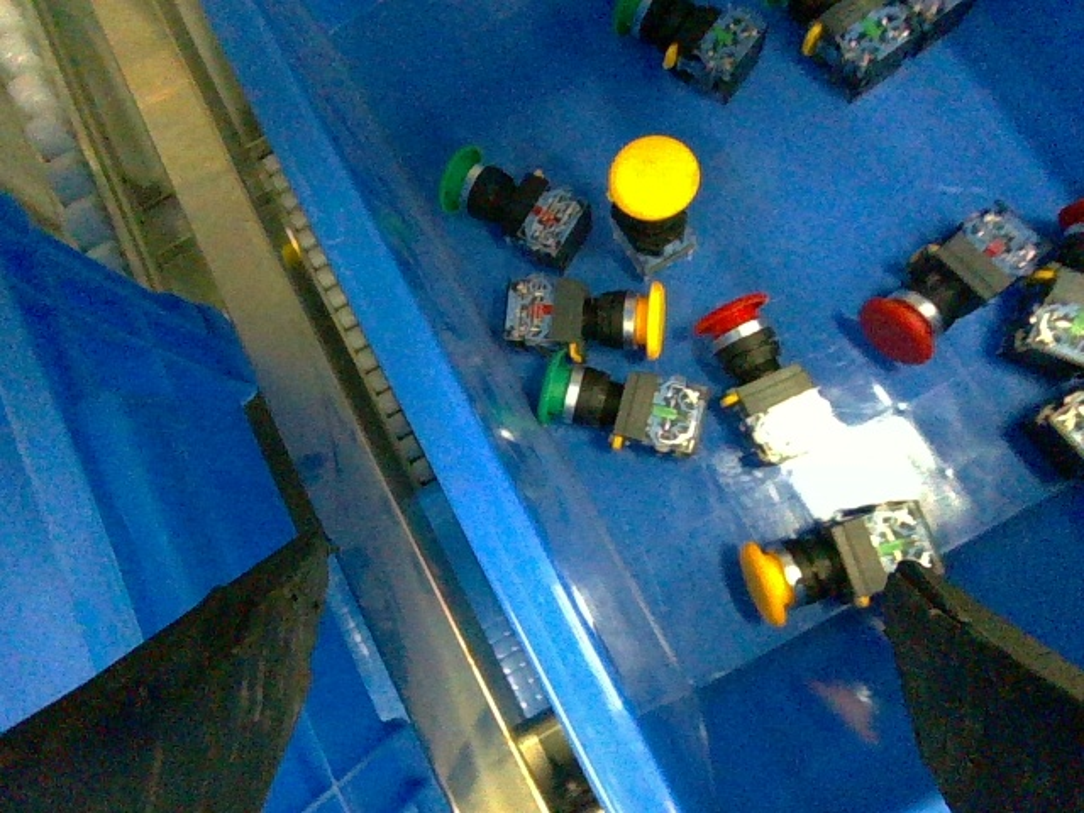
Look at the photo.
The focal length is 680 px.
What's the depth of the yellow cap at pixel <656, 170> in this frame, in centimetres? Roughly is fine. It's about 28 cm away.
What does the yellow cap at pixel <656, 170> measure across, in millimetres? I'd say 37 mm.
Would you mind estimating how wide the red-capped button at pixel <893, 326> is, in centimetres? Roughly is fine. Probably around 4 cm.
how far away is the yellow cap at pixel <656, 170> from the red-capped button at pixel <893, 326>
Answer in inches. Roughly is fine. About 5 in.
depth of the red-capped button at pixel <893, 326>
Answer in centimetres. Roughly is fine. 30 cm from the camera.
